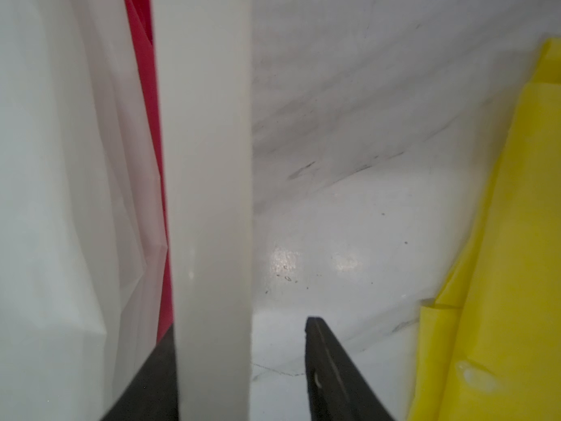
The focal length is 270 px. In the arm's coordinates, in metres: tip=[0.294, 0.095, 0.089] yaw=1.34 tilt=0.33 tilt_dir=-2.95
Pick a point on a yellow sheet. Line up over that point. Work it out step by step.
Yellow sheet: pixel (533, 328)
Spot straight below the gripper: (268, 247)
Error right in the image ≈ 0.130 m
Error up in the image ≈ -0.022 m
Image right, in the arm's axes = (cos(yaw), sin(yaw)) = (cos(1.34), sin(1.34)) = (0.229, 0.973)
Image up, in the arm's axes = (-sin(yaw), cos(yaw)) = (-0.973, 0.229)
Move = error right * image right + error up * image up = 0.130 * (0.229, 0.973) + (-0.022) * (-0.973, 0.229) = (0.051, 0.121) m
New position = tip + move = (0.294, 0.095) + (0.051, 0.121) = (0.345, 0.216) m
Distance to move = sqrt(0.051^2 + 0.121^2) = 0.131 m
Lined up before the move (within 0.02 m)? 0.131 >= 0.02, so no
